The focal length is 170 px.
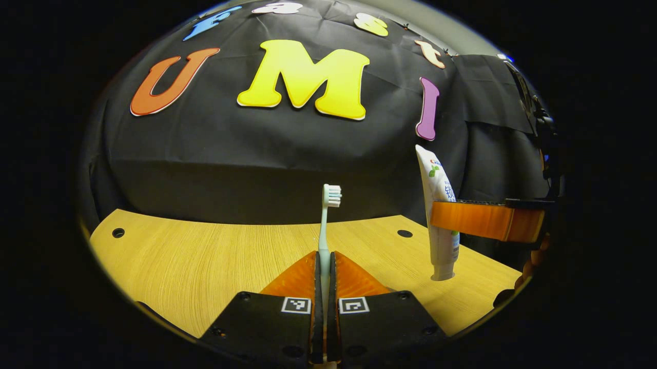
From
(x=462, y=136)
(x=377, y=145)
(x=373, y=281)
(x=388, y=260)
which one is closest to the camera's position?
(x=373, y=281)

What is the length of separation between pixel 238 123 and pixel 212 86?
6.51 inches

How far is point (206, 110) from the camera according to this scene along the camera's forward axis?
0.975 ft

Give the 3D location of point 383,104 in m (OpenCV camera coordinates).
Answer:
(0.187, -0.320, 0.467)

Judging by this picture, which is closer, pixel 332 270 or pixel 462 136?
pixel 332 270

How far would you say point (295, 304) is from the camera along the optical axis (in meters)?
0.060

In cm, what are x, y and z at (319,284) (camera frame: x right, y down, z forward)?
(-0.6, 7.0, 8.9)

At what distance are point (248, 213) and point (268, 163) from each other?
0.572 feet

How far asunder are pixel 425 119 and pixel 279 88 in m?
0.557

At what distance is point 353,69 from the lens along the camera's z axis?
0.404 metres

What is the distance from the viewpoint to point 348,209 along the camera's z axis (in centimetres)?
55.8

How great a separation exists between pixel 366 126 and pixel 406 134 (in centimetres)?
18.4

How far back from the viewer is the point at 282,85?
36.3 cm

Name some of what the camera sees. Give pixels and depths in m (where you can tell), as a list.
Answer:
- desktop (205, 256): 0.250 m
- toothbrush (324, 233)

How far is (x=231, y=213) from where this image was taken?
1.338ft

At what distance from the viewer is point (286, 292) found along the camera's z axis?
0.252 ft

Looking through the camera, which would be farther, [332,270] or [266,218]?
[266,218]

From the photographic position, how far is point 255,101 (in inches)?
13.76
